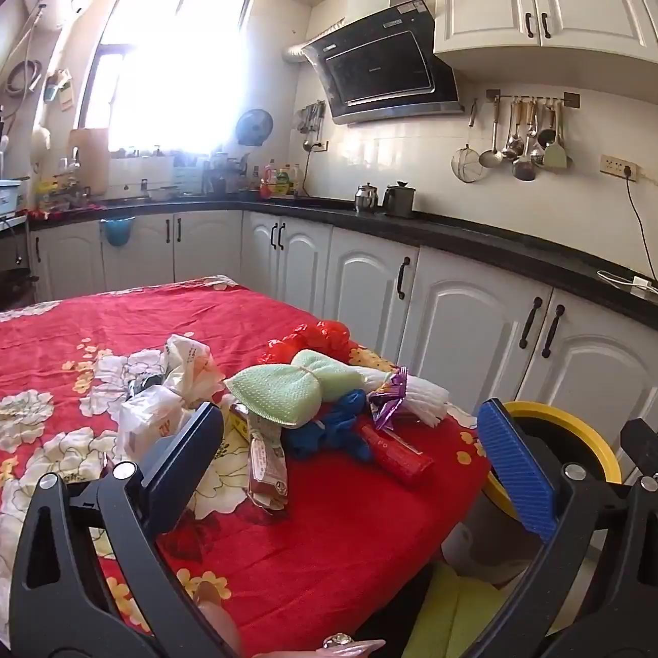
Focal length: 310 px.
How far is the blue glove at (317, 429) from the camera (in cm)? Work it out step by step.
Actual size ≈ 6.6 cm
Edges: (283, 433), (354, 426)
Size in pixels = √((354 − 283)² + (433 − 426)²) = 71 px
Distance = focal length × actual size / size in pixels = 310 × 6.6 / 71 = 28.8 cm
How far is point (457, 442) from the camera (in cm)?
30.4
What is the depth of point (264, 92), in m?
1.861
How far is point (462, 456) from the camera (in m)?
0.286
